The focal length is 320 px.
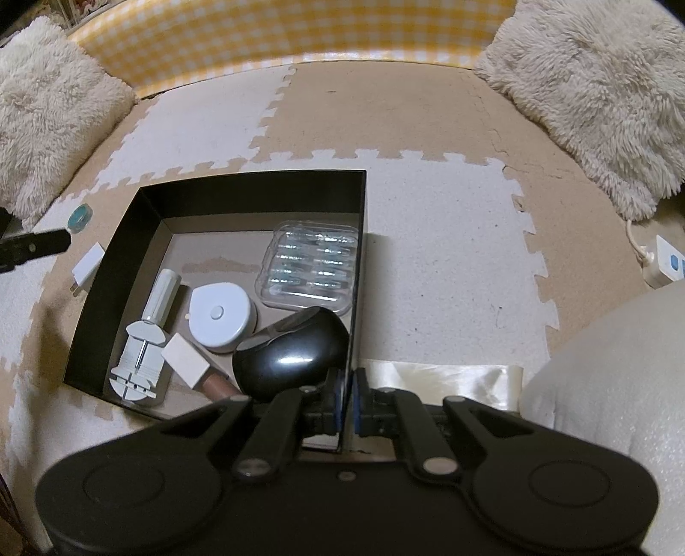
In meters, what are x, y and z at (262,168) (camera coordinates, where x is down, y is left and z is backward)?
(-0.139, 0.096, -0.317)

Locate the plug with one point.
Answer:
(88, 265)

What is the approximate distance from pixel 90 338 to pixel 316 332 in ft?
0.580

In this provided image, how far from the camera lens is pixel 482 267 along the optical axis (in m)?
0.245

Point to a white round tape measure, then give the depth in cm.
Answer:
(221, 317), 21.6 cm

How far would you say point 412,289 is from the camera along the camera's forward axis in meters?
0.240

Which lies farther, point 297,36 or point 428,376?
point 297,36

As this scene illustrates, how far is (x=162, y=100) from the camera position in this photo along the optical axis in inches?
17.88

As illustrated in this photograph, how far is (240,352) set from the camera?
19.3cm

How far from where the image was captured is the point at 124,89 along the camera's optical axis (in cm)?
42.5

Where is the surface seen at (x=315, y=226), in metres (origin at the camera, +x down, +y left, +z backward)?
(-0.056, 0.028, -0.249)

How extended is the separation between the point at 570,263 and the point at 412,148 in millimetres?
203

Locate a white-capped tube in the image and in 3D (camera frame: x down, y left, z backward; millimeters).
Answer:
[186, 359], at (42, 108, -188)

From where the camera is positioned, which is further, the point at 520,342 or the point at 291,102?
the point at 291,102

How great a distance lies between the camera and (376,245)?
260 mm

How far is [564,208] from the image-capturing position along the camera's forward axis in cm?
27.3

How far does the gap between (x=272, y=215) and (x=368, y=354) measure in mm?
136

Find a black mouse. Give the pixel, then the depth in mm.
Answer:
(291, 355), 187 mm

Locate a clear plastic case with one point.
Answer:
(313, 265)

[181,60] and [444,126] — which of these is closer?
[444,126]

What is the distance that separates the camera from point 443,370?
206mm

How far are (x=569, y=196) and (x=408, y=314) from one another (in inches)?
9.54

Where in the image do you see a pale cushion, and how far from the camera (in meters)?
(608, 385), 0.118 meters
